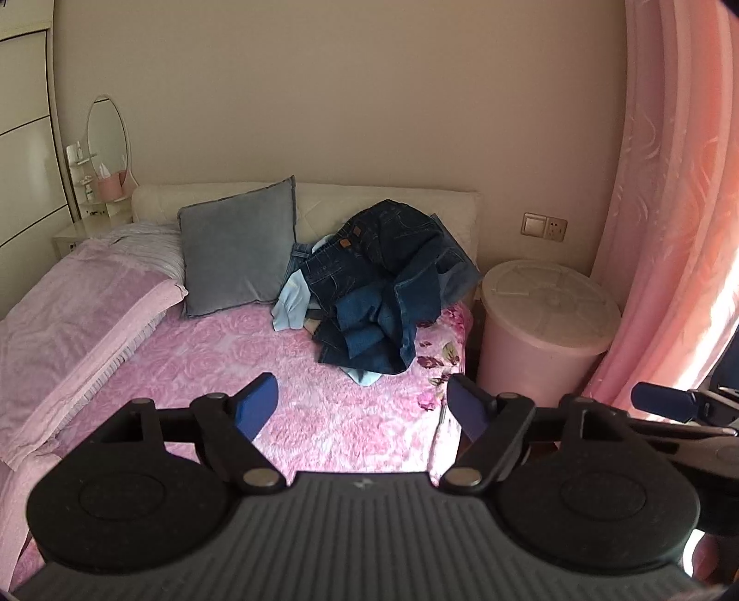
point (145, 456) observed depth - 6.0 cm
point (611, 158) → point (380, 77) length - 83.7 cm
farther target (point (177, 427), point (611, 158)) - point (611, 158)
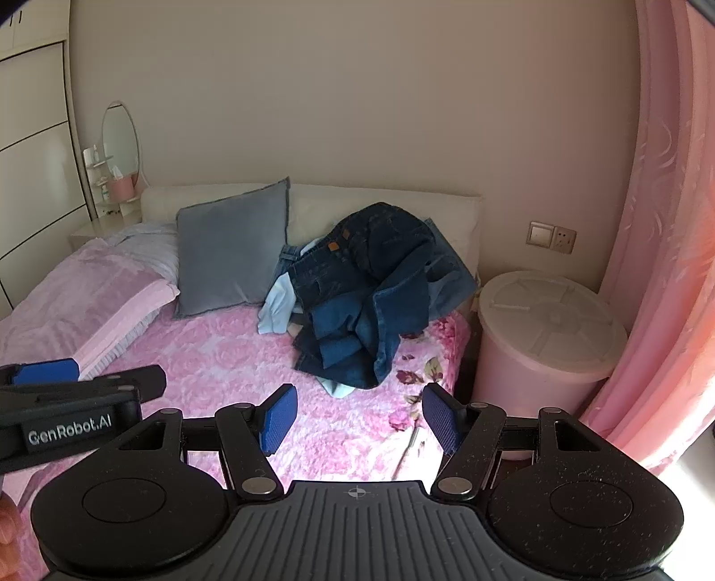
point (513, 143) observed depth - 83.6 cm
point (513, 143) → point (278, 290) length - 83.4 cm
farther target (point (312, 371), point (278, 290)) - point (278, 290)
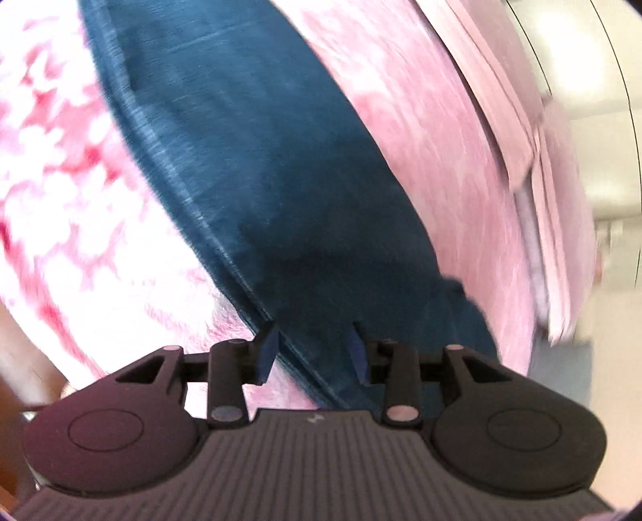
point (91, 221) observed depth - 11.5 cm
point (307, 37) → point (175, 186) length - 19.8 cm
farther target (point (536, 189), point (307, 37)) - point (536, 189)
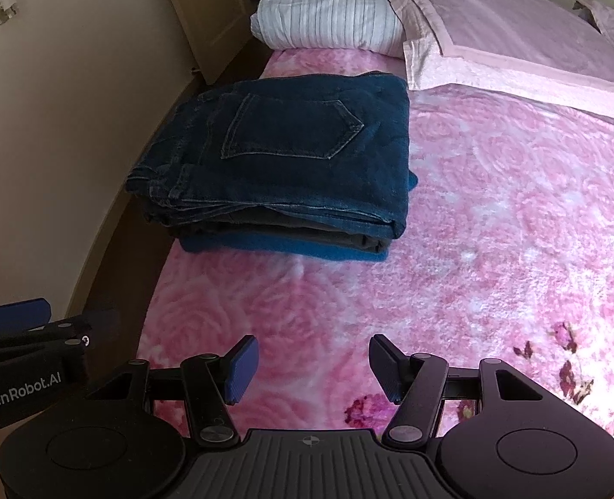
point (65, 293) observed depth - 97.3 cm
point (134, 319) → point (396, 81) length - 106.9 cm
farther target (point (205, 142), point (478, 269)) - point (478, 269)
